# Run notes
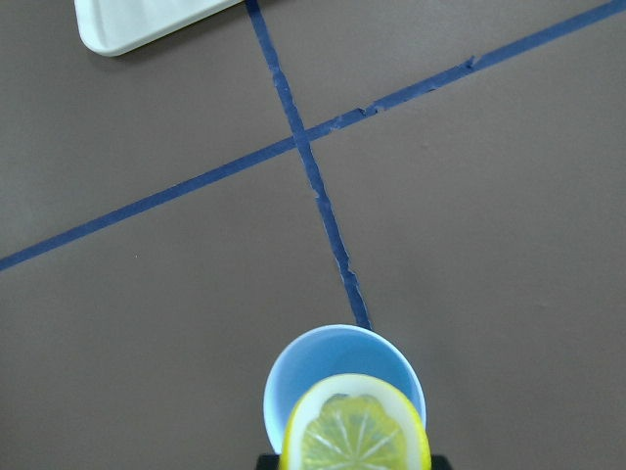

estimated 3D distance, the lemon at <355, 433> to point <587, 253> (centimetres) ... 21
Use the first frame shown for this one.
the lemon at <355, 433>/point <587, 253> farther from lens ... point <587, 253>
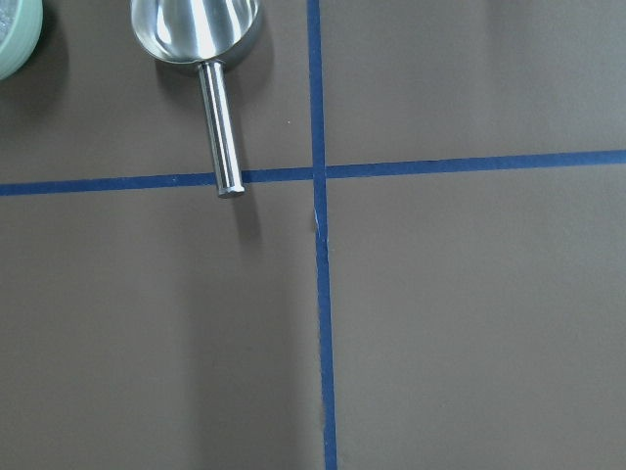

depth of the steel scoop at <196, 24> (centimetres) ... 34
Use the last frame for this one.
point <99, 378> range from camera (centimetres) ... 38
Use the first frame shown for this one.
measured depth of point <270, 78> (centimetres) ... 35
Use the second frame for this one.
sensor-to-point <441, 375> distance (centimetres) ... 35
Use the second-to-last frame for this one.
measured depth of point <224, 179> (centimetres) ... 34
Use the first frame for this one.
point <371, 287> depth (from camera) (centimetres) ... 30
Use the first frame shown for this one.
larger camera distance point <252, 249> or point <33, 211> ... point <33, 211>
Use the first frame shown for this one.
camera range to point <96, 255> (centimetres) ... 36
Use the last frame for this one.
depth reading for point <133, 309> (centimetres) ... 37
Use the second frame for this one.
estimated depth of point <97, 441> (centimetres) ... 38
